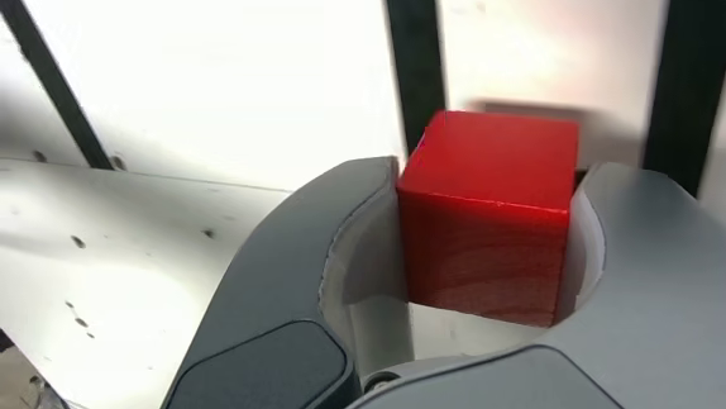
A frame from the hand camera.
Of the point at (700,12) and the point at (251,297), the point at (251,297) is higher.
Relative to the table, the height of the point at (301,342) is 11.2 centimeters.
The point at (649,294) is 9.2 centimeters above the table.
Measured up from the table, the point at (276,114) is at 0.0 centimeters.
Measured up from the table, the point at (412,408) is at 11.9 centimeters.
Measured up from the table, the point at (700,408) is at 10.9 centimeters.
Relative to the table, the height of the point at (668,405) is 11.0 centimeters.
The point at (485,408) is 11.6 centimeters above the table.
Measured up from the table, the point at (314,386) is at 11.8 centimeters.
